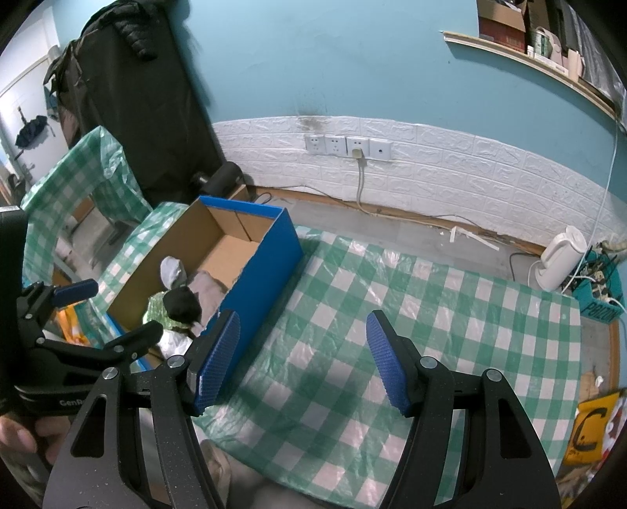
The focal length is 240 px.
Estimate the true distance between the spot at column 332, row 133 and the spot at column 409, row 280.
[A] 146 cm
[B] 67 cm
[B] 67 cm
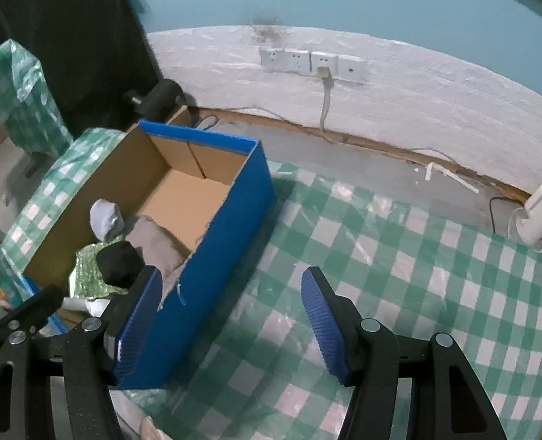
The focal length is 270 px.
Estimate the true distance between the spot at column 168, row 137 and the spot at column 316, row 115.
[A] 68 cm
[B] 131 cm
[A] 68 cm
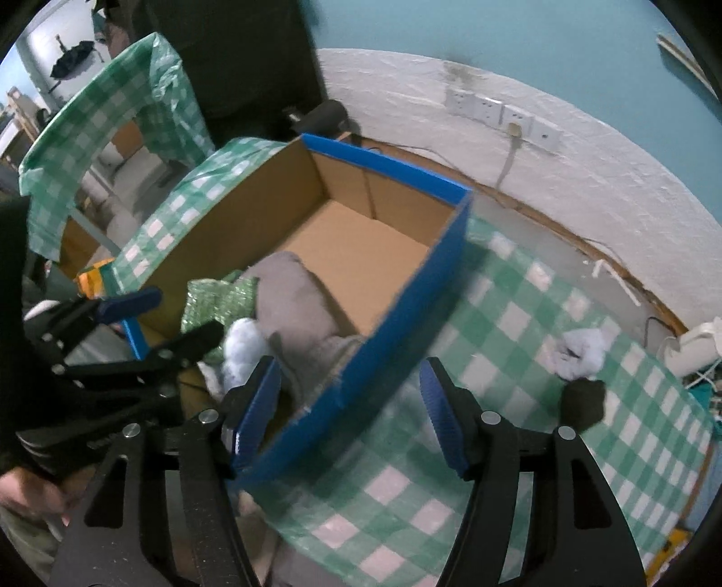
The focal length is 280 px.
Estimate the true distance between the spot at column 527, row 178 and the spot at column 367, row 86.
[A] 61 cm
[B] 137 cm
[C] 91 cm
[A] 61 cm
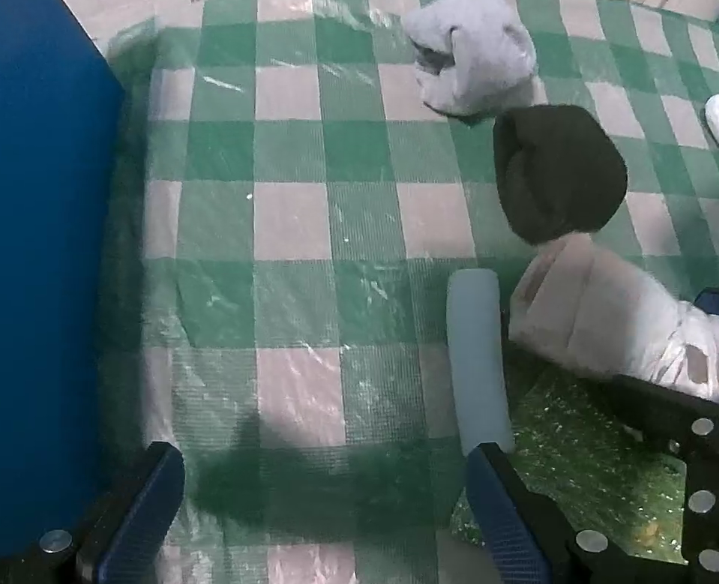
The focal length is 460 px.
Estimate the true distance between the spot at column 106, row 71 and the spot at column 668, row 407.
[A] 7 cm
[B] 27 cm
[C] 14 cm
[B] 27 cm
